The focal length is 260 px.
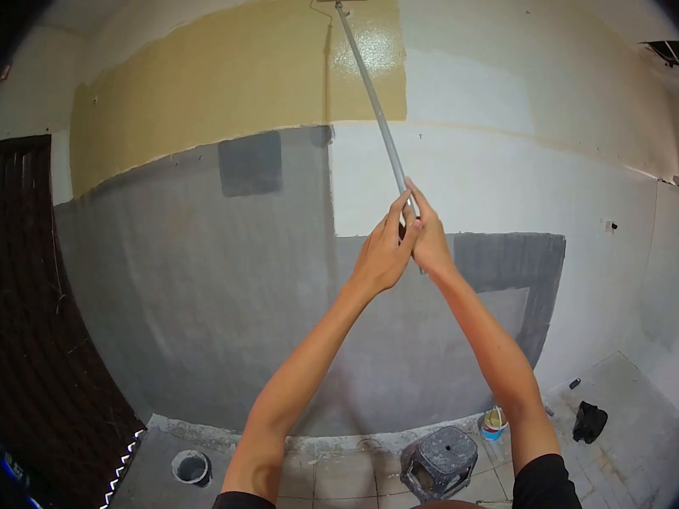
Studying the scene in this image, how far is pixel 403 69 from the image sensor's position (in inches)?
34.96

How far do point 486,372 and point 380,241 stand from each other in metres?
0.269

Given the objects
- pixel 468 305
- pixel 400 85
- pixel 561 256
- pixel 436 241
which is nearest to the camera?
pixel 468 305

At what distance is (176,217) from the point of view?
3.587ft

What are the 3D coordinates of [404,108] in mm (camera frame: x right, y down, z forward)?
(256, -603, 927)

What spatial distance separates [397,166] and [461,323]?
0.956ft

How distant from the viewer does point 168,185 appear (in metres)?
1.046

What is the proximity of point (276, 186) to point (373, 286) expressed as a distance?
80.8 cm

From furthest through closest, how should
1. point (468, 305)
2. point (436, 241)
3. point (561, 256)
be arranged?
point (561, 256) > point (436, 241) > point (468, 305)

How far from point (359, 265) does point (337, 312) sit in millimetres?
85

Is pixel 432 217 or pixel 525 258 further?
pixel 525 258

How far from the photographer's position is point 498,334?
1.024ft

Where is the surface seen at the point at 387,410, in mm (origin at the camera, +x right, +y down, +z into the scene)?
(297, 1002, 1443)

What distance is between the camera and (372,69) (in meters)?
0.880

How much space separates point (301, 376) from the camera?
12.82 inches

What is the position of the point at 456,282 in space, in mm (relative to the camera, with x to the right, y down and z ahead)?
(167, 40, 347)

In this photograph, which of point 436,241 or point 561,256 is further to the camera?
point 561,256

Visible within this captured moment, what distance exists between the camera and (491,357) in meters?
0.309

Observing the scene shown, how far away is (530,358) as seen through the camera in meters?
1.296

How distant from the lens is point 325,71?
88.0 cm

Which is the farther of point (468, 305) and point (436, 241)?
point (436, 241)

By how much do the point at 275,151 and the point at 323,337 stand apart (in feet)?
2.896

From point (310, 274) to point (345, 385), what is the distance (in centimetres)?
71.5
